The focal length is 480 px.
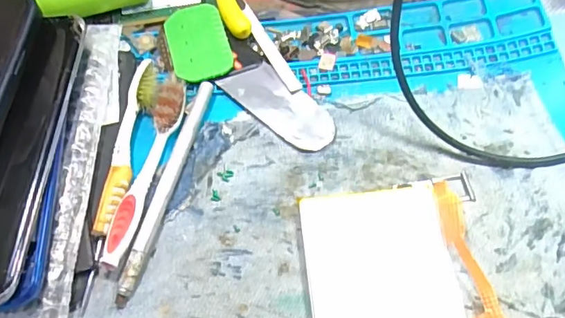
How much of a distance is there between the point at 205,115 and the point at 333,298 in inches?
4.78

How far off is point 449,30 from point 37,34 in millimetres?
234

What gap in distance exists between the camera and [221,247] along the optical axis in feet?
0.775

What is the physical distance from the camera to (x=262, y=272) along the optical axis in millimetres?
229

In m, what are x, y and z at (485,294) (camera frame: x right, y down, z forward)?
(0.087, 0.058, 0.208)

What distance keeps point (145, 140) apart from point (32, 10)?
0.295 ft

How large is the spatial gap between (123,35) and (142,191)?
11.3 centimetres

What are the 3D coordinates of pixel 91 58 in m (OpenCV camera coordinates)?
(-0.109, -0.057, 0.275)

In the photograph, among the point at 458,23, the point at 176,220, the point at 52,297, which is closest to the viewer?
the point at 52,297

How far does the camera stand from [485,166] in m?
0.246

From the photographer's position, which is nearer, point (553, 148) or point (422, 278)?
point (422, 278)

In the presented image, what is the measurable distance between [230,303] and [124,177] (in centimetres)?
8.3

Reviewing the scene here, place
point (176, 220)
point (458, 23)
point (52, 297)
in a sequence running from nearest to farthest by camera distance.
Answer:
point (52, 297) → point (176, 220) → point (458, 23)

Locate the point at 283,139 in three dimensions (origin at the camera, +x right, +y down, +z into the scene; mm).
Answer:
(1, -10, 261)

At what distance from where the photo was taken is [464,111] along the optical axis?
10.36 inches

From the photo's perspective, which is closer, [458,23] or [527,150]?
[527,150]

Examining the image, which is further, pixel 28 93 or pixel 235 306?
pixel 28 93

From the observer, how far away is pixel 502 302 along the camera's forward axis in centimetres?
21.4

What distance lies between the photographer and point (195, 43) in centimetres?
28.9

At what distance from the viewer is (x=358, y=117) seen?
0.867ft

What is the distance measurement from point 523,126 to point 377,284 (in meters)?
0.117

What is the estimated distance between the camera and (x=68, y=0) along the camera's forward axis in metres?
0.281

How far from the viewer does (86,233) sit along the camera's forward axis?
23.4cm
